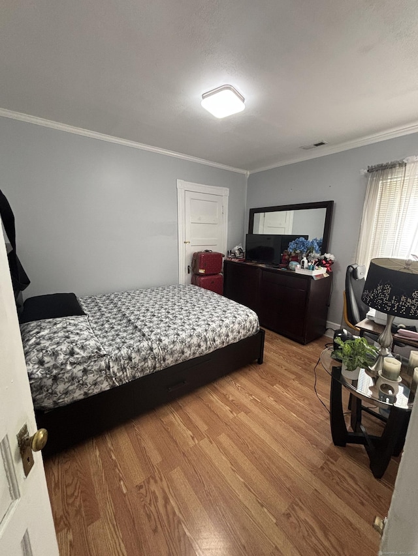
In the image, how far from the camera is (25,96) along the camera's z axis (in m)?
1.85

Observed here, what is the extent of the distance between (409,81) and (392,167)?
966mm

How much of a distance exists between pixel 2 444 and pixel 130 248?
278cm

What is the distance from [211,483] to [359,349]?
119 centimetres

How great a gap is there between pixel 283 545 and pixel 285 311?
219cm

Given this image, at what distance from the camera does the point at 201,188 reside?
3475mm

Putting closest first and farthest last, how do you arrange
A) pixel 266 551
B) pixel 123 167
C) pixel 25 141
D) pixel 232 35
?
pixel 266 551, pixel 232 35, pixel 25 141, pixel 123 167

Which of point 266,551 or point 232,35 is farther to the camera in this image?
point 232,35

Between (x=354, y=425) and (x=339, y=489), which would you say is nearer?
(x=339, y=489)

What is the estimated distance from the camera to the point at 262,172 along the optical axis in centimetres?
369

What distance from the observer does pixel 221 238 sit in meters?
3.88

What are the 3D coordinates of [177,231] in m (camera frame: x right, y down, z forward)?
(-0.48, -0.72, 3.37)

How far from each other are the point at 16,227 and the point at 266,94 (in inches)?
105

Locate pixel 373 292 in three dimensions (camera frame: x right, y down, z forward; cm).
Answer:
(92, 8, 122)

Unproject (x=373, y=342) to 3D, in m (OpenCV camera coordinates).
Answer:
(1.63, 0.64, 2.17)

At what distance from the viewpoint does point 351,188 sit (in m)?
2.71

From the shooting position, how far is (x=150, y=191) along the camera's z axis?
3053mm

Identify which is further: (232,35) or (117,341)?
(117,341)

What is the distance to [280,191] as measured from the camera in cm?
345

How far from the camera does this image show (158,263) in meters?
3.30

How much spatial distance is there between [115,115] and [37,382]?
234cm

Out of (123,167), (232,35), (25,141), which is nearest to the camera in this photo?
(232,35)

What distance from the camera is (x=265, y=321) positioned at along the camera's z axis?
3.24 m
